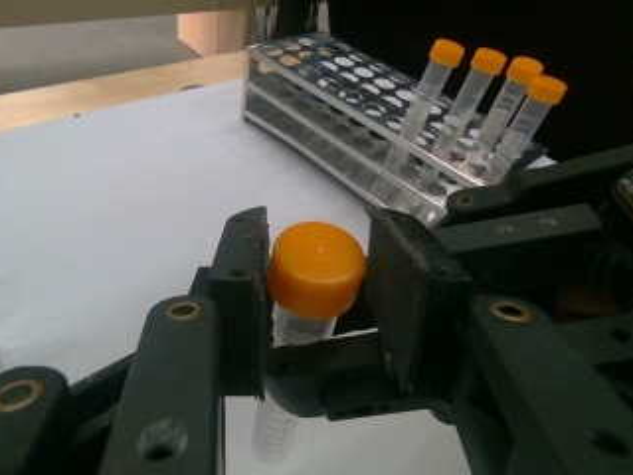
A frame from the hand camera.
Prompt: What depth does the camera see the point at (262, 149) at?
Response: 395 mm

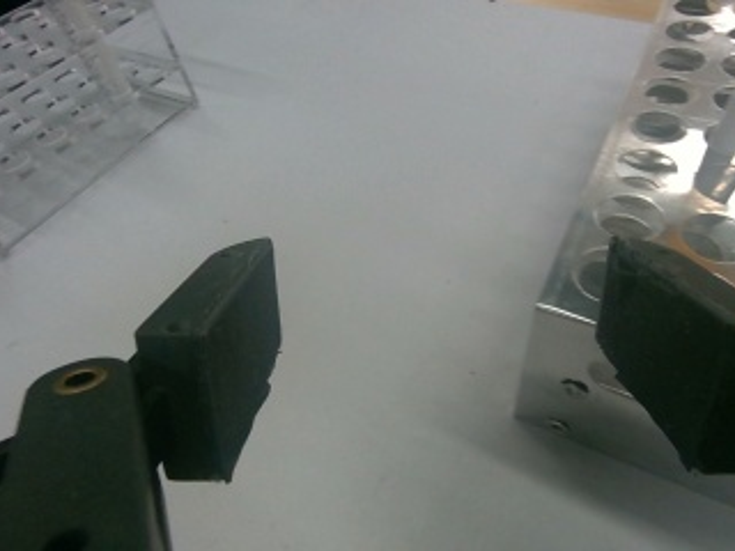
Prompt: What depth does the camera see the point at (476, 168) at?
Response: 272 mm

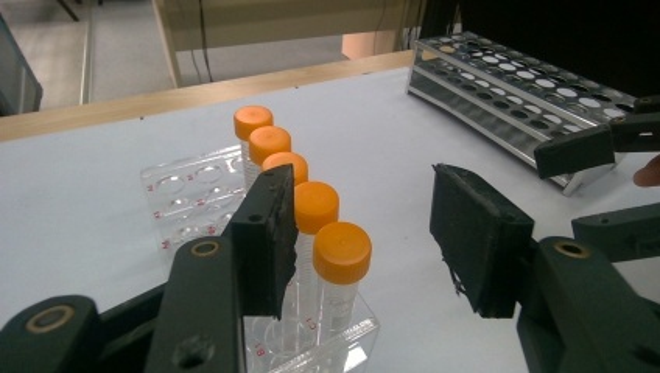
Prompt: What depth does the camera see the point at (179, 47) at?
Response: 1411 mm

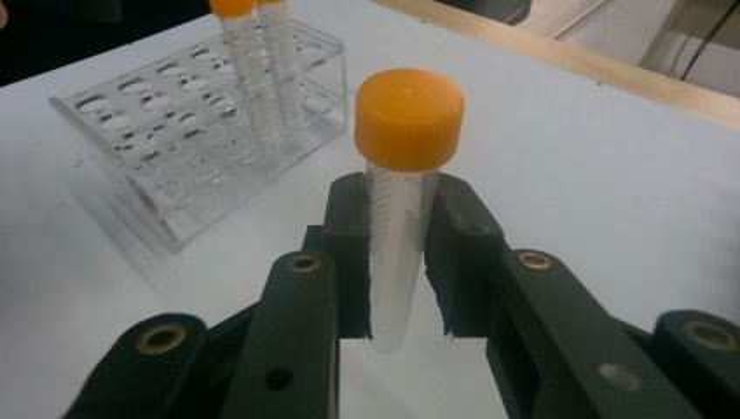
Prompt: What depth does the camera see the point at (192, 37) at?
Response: 407 mm

